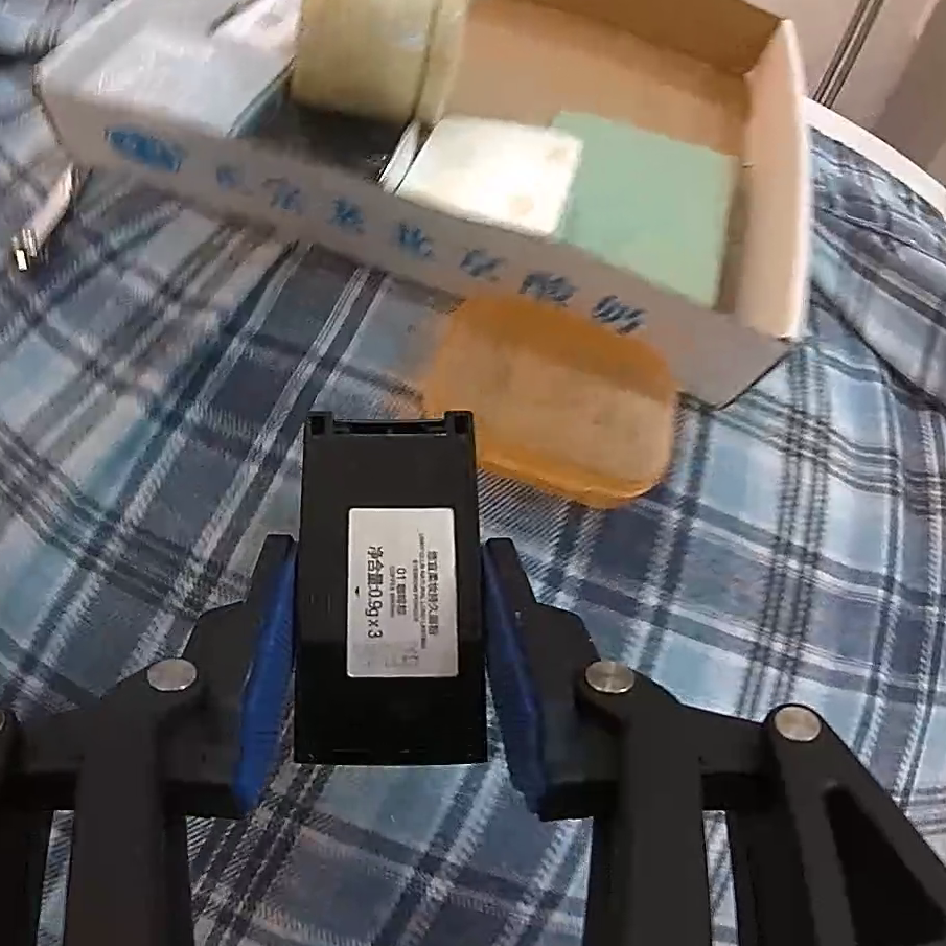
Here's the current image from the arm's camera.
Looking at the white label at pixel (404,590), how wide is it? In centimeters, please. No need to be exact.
2 centimeters
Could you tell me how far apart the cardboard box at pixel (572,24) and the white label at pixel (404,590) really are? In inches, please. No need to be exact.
10 inches
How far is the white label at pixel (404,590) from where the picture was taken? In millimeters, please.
115 millimeters
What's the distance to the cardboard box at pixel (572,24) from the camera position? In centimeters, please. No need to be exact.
25 centimeters
